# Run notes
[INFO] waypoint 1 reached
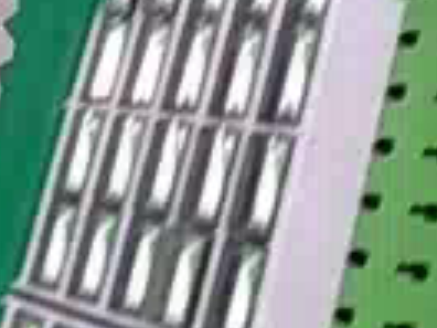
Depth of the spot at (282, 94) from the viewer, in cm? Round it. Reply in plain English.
The spot at (282, 94) sits about 52 centimeters away.
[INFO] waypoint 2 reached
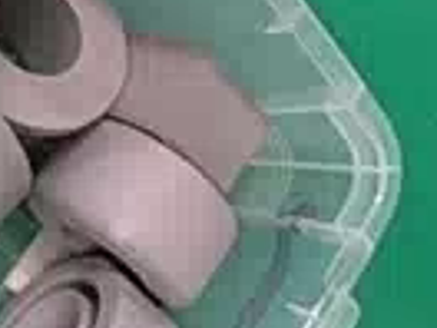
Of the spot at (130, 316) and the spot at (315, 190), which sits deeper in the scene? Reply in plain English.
The spot at (315, 190) sits farther back.
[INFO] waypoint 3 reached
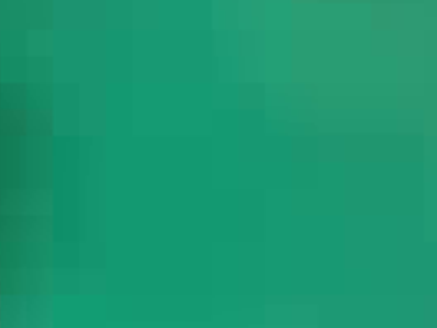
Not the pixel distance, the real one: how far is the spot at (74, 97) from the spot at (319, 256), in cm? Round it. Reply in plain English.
About 13 centimeters apart.
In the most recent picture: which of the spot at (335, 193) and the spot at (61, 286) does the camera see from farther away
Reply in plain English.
The spot at (335, 193) sits farther back.
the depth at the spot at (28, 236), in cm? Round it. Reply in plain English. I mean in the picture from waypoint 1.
Around 59 centimeters.
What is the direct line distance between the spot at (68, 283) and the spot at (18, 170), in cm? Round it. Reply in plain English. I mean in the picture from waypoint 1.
Estimated: 10 centimeters.
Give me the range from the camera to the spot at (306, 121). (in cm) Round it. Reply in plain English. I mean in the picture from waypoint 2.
Approximately 35 centimeters.
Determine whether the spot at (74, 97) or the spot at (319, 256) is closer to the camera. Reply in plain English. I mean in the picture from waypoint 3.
The spot at (74, 97) is closer.
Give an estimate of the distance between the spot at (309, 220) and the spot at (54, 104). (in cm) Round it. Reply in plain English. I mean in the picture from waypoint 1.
~23 centimeters
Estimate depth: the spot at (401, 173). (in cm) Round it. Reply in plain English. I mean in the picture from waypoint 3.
Estimated at 35 centimeters.
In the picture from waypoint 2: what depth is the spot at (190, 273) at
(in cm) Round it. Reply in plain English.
That's 33 centimeters.
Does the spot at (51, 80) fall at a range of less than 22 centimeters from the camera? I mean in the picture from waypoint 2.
no
